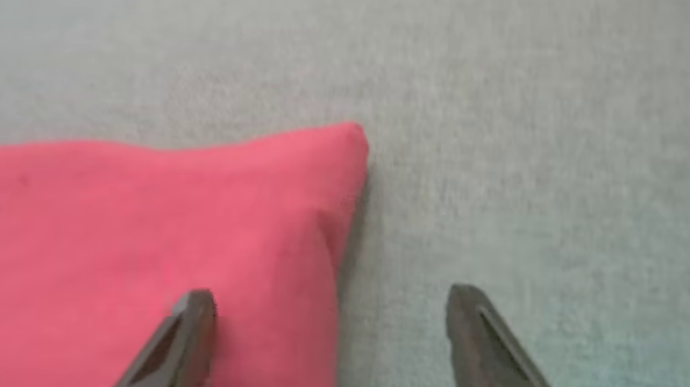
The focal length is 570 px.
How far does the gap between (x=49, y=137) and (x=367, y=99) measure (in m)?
0.121

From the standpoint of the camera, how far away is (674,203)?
0.135 meters

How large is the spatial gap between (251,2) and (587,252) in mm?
182

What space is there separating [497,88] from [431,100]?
19 millimetres

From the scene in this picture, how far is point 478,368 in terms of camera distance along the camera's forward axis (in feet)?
0.273

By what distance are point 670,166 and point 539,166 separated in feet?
0.099

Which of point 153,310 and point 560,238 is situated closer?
point 153,310

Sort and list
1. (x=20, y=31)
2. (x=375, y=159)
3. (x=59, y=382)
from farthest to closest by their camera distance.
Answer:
(x=20, y=31)
(x=375, y=159)
(x=59, y=382)

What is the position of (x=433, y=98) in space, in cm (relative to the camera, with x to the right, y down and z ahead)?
(2.6, -2.8, 17.8)

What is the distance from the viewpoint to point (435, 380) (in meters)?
0.118

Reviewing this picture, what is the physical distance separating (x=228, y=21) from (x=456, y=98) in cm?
11.7

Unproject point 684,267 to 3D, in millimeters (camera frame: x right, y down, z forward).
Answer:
(73, 16, 124)

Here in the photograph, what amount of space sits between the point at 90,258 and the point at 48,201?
0.025 meters

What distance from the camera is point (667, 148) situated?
147mm

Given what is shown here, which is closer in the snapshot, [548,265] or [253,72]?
[548,265]

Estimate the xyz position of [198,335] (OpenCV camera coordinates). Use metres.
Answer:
(-0.025, 0.024, 0.093)

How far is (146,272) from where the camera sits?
0.116 metres

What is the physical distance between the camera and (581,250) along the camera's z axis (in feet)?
0.431

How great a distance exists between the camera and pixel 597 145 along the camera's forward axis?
152 millimetres

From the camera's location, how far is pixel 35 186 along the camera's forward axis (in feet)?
0.463

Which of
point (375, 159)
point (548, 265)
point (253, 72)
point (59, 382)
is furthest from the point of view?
point (253, 72)

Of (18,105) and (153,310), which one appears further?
(18,105)

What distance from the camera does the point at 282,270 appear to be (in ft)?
0.368
